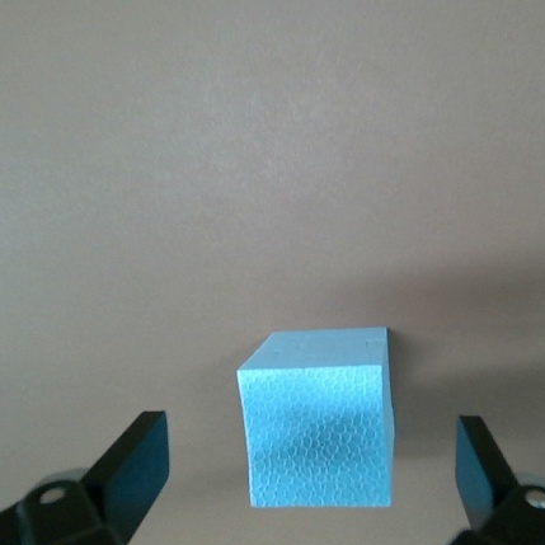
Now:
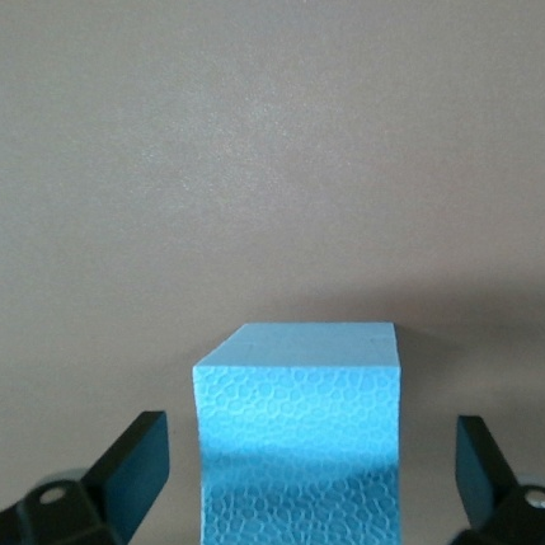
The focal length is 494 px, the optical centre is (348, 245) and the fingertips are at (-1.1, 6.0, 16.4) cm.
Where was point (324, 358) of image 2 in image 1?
[329, 360]
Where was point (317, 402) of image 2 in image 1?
[324, 392]
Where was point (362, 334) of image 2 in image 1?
[360, 338]
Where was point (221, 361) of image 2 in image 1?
[256, 365]
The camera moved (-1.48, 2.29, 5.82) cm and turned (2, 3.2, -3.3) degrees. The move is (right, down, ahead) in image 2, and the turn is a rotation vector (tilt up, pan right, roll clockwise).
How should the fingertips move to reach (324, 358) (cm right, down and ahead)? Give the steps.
In image 1: (329, 360)
Lens distortion: small
Without the rotation = (329, 360) rotated by (-2, -3.2, 3.3) degrees = (294, 377)
Parallax in x = 294 − 324 = -30 px
Pixels from centre = 294 − 348 = -54 px
Depth = (focal length × move right − pixels from centre × move ahead) / parallax = (494 × (-1.48) − (-54) × 5.82) / (-30) = (-731.12 − (-314.28)) / (-30) = -416.84 / (-30) = 13.9 cm
Right of the camera = (x − centre x) × depth / focal length = (324 − 348) × 13.9 / 494 = -0.7 cm
Down from the camera = (y − centre y) × depth / focal length = (358 − 245) × 13.9 / 494 = 3.2 cm
Offset = (right, down, depth) − fingertips = (-0.7, 3.2, 13.9) − (-1.1, 6.0, 16.4) = (0.4, -2.8, -2.5) cm
Between the fingers? no
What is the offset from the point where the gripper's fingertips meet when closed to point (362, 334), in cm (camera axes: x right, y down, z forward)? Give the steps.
In image 1: (360, 338)
Lens distortion: small
Without the rotation = (360, 338) rotated by (-2, -3.2, 3.3) degrees = (326, 356)
Parallax in x = 326 − 362 = -36 px
Pixels from centre = 326 − 348 = -22 px
Depth = (focal length × move right − pixels from centre × move ahead) / parallax = (494 × (-1.48) − (-22) × 5.82) / (-36) = (-731.12 − (-128.04)) / (-36) = -603.08 / (-36) = 16.8 cm
Right of the camera = (x − centre x) × depth / focal length = (362 − 348) × 16.8 / 494 = 0.5 cm
Down from the camera = (y − centre y) × depth / focal length = (334 − 245) × 16.8 / 494 = 3.0 cm
Offset = (right, down, depth) − fingertips = (0.5, 3.0, 16.8) − (-1.1, 6.0, 16.4) = (1.6, -3.0, 0.4) cm
Between the fingers? no
